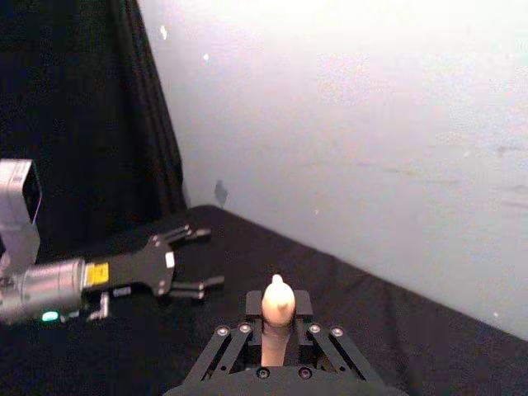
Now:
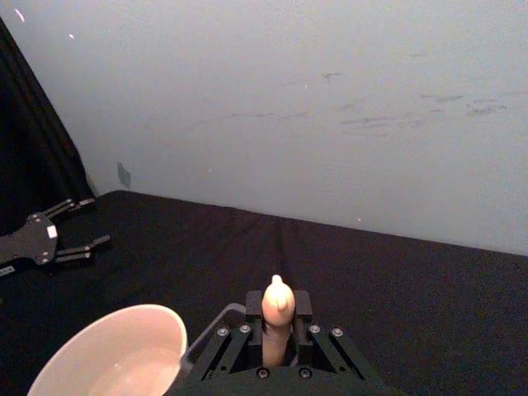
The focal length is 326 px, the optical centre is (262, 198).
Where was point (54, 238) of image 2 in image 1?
[171, 267]
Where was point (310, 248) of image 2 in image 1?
[432, 335]
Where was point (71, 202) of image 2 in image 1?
[188, 229]
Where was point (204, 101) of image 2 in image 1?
[331, 143]
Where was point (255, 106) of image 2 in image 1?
[392, 160]
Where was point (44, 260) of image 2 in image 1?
[161, 291]
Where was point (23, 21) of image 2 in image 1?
[165, 39]
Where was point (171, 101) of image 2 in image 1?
[293, 135]
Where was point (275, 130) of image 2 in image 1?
[410, 191]
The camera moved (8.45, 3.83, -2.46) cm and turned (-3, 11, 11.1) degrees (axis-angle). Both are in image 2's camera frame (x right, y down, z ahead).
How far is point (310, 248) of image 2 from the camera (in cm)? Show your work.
Same point in image 1: (432, 335)
Lens distortion: small
Corrected for the turn = (432, 335) rotated by (3, -11, -11.1) degrees = (376, 279)
Disparity in x = 376 − 310 = 66 px
Pixels from centre = 376 − 262 = 114 px
Depth = (focal length × move right − pixels from centre × move ahead) / disparity = (326 × 8.45 − 114 × (-2.46)) / 66 = (2754.7 − (-280.44)) / 66 = 3035.14 / 66 = 46.0 cm
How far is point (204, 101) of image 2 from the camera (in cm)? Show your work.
Same point in image 1: (331, 143)
Lens distortion: small
Corrected for the turn = (331, 143) rotated by (3, -11, -11.1) degrees = (255, 120)
Disparity in x = 255 − 204 = 51 px
Pixels from centre = 255 − 262 = -7 px
Depth = (focal length × move right − pixels from centre × move ahead) / disparity = (326 × 8.45 − (-7) × (-2.46)) / 51 = (2754.7 − 17.22) / 51 = 2737.48 / 51 = 53.7 cm
